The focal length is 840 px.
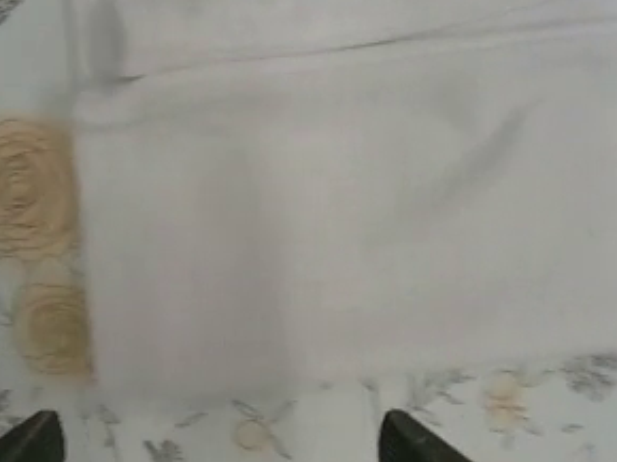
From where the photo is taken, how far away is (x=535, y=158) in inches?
9.91

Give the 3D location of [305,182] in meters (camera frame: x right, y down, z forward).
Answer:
(-0.001, -0.014, 0.244)

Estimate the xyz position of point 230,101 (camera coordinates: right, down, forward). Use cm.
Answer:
(-2.2, -3.6, 24.0)

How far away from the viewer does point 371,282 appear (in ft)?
0.812

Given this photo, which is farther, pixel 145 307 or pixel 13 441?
pixel 145 307

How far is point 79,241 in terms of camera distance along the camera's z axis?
0.775 feet

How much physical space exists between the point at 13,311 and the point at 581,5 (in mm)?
184

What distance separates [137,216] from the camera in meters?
0.238

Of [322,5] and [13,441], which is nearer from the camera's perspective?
[13,441]

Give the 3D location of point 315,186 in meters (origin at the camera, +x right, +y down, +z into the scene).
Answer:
(0.002, -0.012, 0.244)

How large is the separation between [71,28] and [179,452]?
0.125 m

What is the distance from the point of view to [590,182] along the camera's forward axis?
0.834ft

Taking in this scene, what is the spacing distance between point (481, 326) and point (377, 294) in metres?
0.033

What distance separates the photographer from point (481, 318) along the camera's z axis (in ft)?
0.827

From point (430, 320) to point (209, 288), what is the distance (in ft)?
0.216

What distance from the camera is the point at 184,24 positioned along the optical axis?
0.779 feet

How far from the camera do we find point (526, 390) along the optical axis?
0.255m

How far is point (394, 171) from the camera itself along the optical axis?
9.71 inches

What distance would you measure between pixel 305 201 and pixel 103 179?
5.8 cm

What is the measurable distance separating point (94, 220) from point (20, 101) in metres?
0.039
